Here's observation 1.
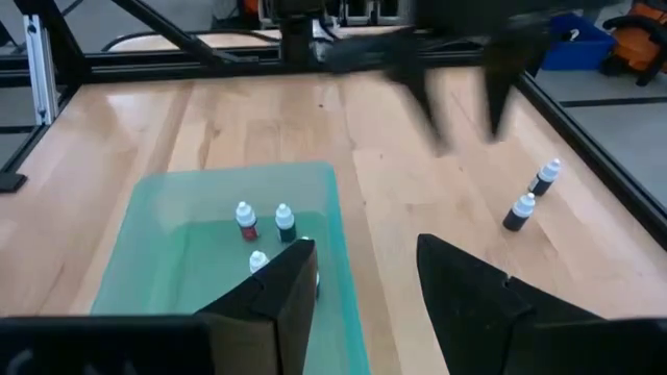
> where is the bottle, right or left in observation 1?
right
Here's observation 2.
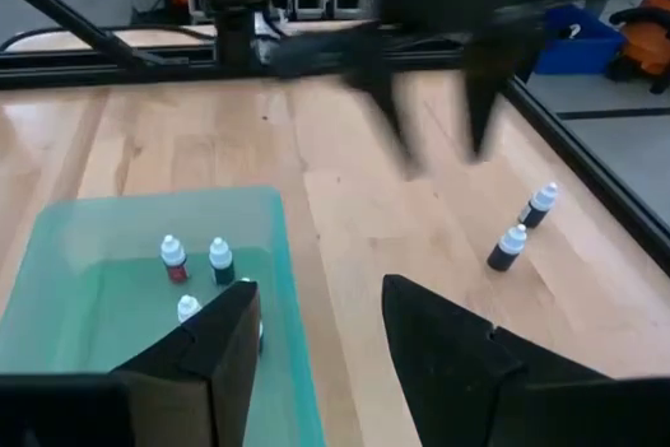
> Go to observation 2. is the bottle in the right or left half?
right
